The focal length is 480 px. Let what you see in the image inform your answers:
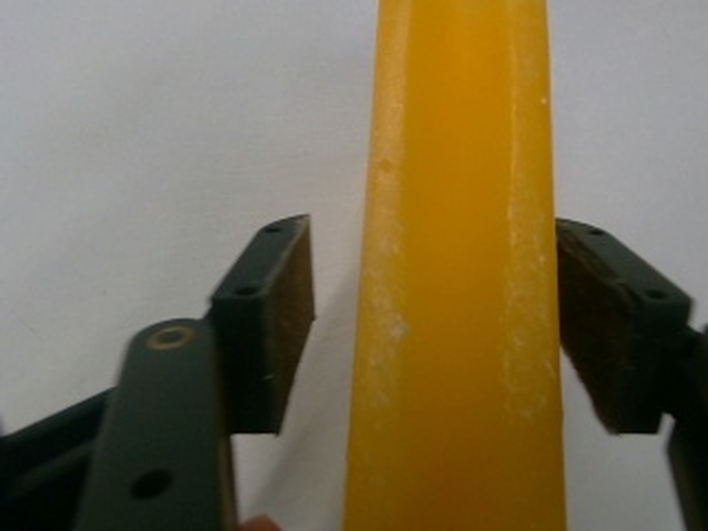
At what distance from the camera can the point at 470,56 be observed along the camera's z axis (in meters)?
0.085

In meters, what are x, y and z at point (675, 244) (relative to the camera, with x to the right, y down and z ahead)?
(0.101, -0.007, 0.141)

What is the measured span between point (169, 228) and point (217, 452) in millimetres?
102

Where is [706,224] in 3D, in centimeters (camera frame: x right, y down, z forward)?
(11.3, -1.3, 14.3)

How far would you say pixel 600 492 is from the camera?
0.122 metres

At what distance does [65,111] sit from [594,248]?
0.510ft

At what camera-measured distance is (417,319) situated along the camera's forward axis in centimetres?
7.5

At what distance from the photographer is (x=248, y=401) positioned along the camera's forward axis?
8.2 cm

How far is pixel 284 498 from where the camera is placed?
12.4 cm

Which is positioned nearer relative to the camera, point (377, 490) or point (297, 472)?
point (377, 490)

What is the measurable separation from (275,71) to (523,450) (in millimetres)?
136

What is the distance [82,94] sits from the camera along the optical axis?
6.15 inches

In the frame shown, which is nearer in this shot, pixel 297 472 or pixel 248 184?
pixel 297 472

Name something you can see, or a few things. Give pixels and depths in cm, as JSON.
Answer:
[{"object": "block", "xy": [461, 288], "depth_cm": 7.5}]

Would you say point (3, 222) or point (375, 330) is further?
point (3, 222)

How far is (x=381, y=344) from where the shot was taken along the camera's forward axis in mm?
75

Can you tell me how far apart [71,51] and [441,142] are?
0.454ft

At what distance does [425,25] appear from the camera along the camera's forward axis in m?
0.087
